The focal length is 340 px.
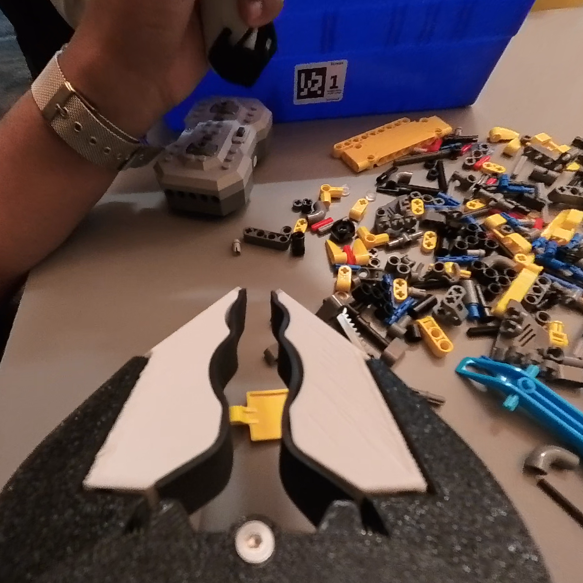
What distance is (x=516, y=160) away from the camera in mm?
288

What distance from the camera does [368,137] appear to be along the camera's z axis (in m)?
0.291

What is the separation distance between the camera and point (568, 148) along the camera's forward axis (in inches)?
11.08

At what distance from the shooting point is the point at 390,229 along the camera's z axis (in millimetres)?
233

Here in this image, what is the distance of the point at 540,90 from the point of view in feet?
1.128

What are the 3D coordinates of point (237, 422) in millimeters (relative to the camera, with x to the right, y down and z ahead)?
(-27, 64, 156)

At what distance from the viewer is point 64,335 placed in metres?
0.190

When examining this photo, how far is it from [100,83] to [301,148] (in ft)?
0.517

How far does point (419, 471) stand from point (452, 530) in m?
0.011

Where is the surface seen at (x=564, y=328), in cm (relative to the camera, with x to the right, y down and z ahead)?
(14.9, 2.3, 20.1)

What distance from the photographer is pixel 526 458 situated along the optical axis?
0.526ft

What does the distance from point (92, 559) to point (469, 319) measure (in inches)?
8.13

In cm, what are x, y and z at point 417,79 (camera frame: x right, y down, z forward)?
(9.8, -16.5, 30.0)

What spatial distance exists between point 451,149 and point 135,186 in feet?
0.806

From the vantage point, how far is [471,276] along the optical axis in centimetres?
21.9

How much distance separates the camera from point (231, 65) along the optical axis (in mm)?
205

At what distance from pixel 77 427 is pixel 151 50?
185 millimetres
